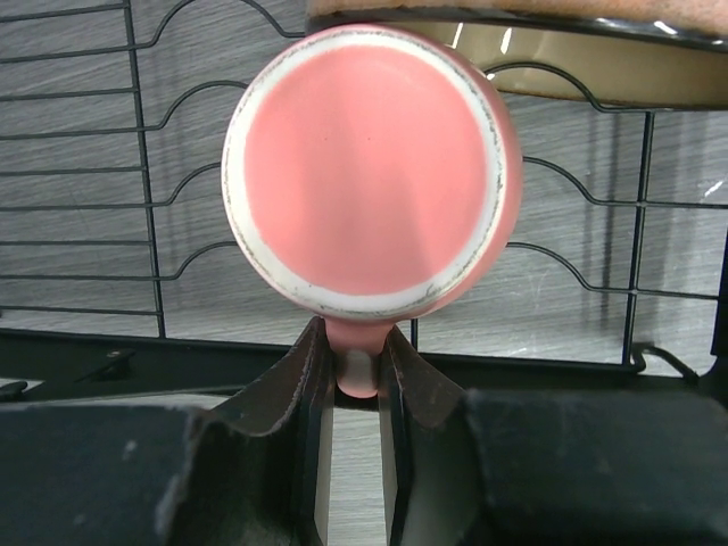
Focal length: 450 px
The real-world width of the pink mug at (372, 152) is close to 6.9cm.
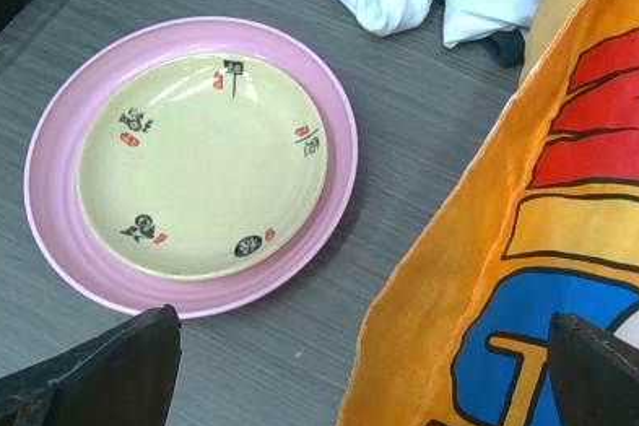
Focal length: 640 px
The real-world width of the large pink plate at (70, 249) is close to 19.7cm.
